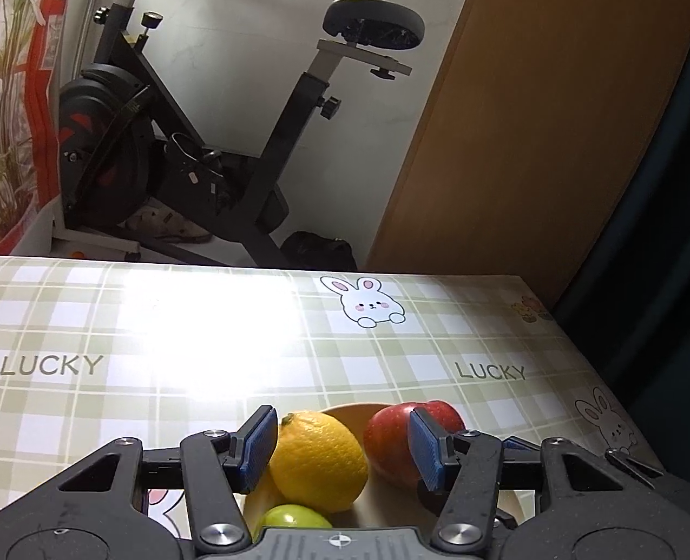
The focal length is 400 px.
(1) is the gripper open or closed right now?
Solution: it's open
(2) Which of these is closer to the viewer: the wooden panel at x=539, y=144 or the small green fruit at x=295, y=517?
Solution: The small green fruit.
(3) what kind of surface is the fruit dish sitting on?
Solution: it's on a table with a green and white checked cover that has cartoon bunnies on it.
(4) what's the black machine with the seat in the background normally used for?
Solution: it's an exercise bike, used for indoor cycling workouts.
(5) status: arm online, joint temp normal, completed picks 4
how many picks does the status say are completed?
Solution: 4 picks
